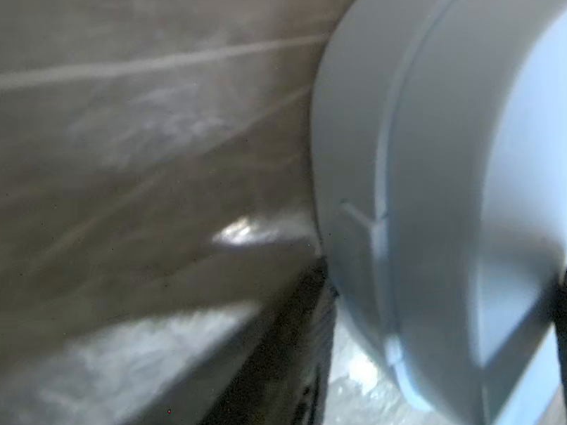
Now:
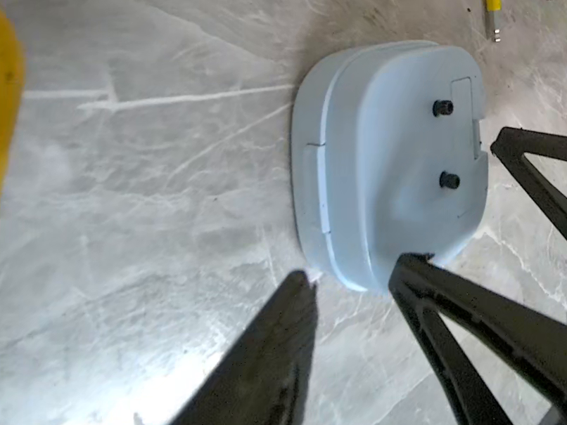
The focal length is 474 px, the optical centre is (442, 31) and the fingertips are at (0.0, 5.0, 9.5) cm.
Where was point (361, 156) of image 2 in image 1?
[486, 204]
